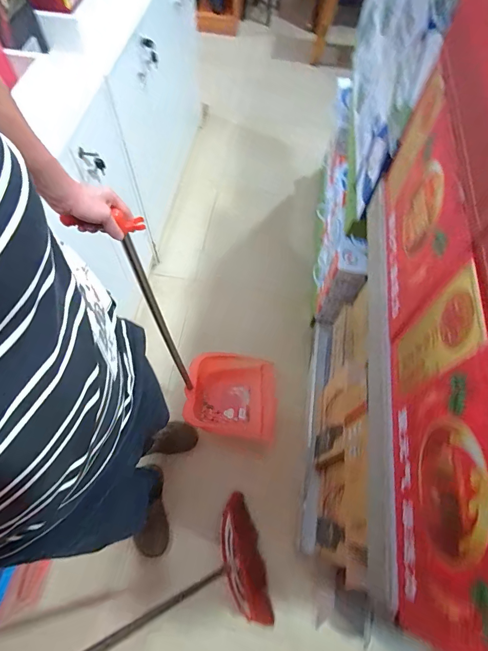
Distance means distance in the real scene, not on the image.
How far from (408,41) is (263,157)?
1573 mm

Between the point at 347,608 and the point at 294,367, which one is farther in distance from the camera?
the point at 294,367

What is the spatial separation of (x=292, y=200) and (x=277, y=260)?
17.98 inches

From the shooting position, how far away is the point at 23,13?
0.886 metres

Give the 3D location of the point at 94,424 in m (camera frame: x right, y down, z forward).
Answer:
(-0.134, 0.089, 0.320)

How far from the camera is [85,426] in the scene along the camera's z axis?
309mm

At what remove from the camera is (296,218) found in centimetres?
189.4

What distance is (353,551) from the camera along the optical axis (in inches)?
30.72

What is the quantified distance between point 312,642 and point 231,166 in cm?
236.6

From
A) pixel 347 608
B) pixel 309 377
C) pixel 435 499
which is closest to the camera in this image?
pixel 435 499

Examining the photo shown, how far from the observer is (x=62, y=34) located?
0.973m

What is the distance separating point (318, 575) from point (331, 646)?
0.684ft

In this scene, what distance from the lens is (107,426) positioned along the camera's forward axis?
0.377 m

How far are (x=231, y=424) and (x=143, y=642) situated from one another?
71.6cm

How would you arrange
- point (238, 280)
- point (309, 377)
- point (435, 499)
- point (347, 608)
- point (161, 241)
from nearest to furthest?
point (435, 499), point (347, 608), point (309, 377), point (238, 280), point (161, 241)

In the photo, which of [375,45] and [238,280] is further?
[238,280]

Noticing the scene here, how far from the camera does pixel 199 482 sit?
53.89 inches

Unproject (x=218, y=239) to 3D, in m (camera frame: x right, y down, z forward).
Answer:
(-0.151, -0.501, 2.080)

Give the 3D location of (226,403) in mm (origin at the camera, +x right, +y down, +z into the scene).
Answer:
(-58, 266, 1215)

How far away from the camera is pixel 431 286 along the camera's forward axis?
1.596 ft

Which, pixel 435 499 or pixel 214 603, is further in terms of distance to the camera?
pixel 214 603

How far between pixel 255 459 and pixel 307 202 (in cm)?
134.4

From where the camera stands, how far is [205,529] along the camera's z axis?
1.249 m
